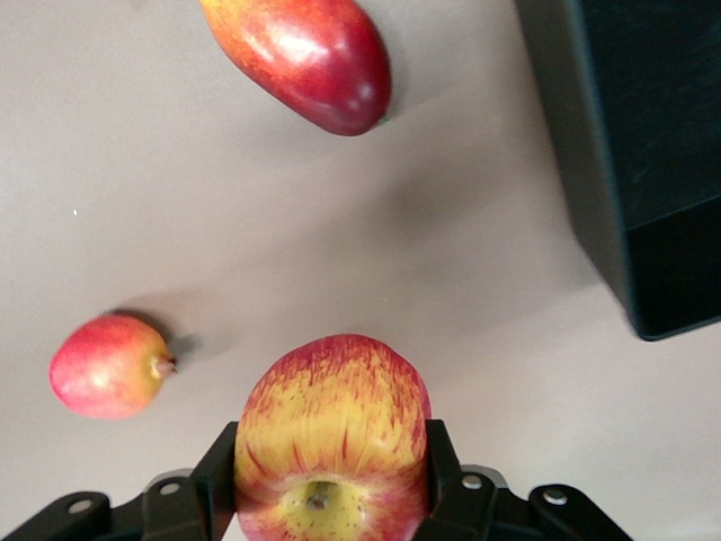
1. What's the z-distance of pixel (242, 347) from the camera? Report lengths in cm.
37.4 cm
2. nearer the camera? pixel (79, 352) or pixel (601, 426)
pixel (79, 352)
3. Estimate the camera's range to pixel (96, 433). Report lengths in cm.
43.2 cm
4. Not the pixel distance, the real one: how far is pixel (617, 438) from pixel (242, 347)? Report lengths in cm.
37.5 cm
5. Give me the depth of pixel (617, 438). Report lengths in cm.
43.0 cm
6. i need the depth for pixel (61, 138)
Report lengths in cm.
28.6 cm
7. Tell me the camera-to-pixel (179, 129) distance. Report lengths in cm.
28.2 cm
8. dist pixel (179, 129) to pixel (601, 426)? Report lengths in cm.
44.8 cm
